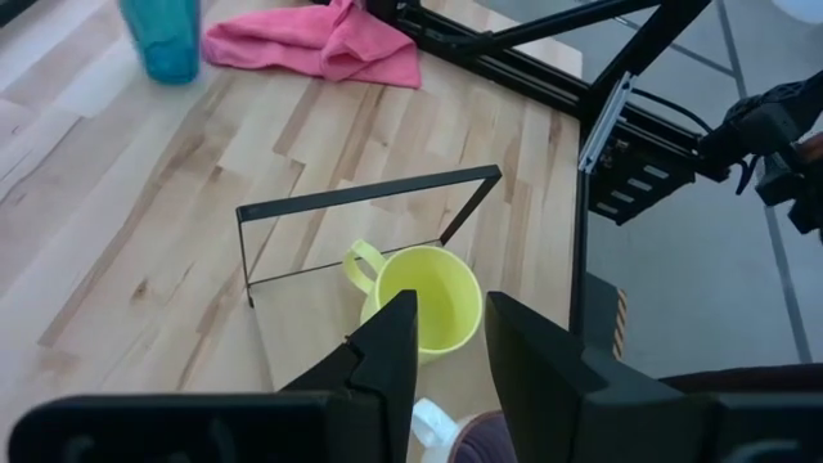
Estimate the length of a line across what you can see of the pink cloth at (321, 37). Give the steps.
Actual size ≈ 29.1 cm
Edge pixels: (209, 27), (417, 47)
Apparent size = sqrt((417 - 209)^2 + (47 - 27)^2) = 209 px
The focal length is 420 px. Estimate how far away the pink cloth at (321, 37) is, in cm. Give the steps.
Depth = focal length * actual size / apparent size = 420 * 29.1 / 209 = 58.5 cm
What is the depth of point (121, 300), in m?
0.375
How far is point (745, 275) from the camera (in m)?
1.856
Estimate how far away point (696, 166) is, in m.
0.725
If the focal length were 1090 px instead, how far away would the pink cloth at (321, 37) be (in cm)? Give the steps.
Depth = focal length * actual size / apparent size = 1090 * 29.1 / 209 = 151.8 cm
